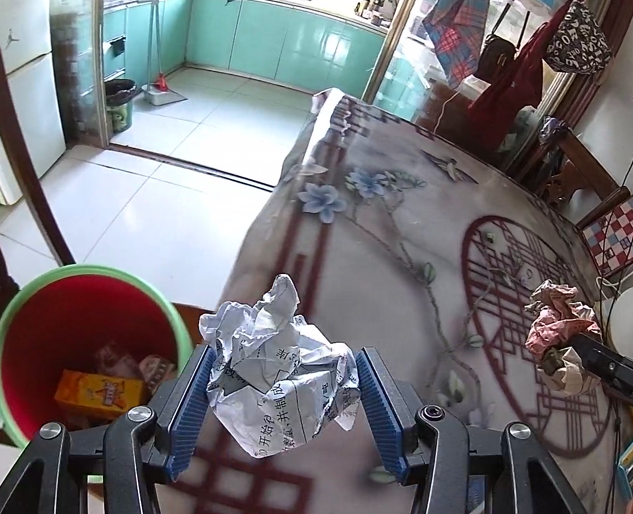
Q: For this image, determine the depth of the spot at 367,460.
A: 20.5 cm, roughly.
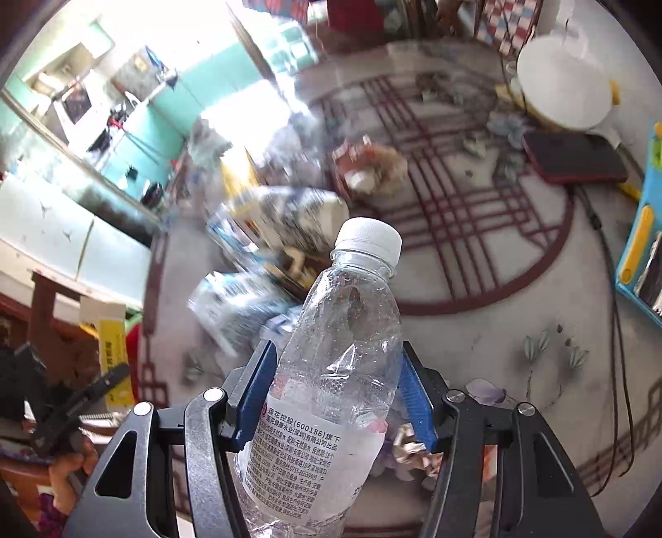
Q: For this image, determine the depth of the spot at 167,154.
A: 193.1 cm, roughly.
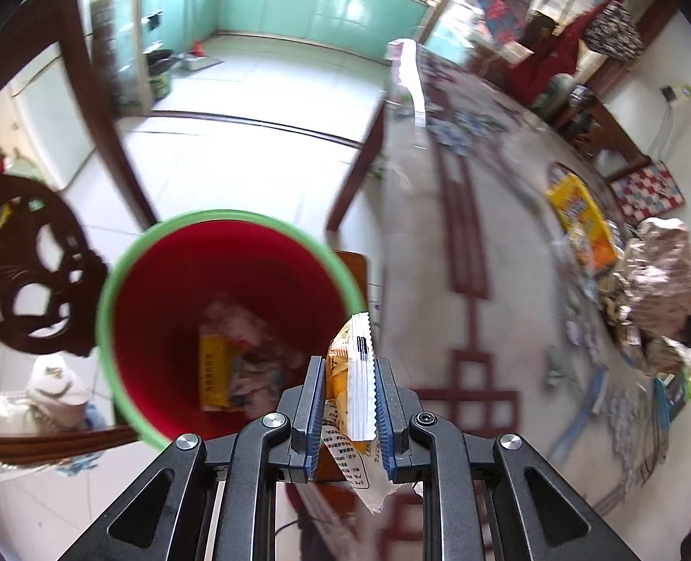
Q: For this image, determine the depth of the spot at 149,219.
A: 35.7 cm, roughly.
